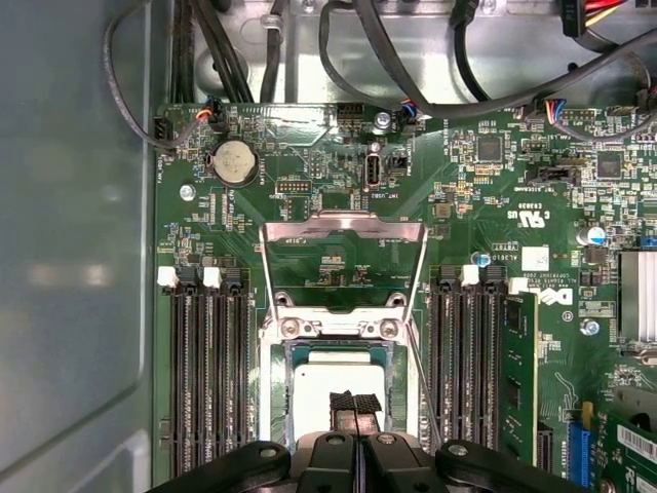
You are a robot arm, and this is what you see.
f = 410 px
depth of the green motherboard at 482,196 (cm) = 19.6
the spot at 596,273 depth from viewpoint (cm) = 19.3
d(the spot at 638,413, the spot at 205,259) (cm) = 19.6
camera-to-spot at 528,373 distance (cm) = 16.5
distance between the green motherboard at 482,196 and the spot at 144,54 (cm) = 17.5
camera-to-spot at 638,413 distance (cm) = 16.0
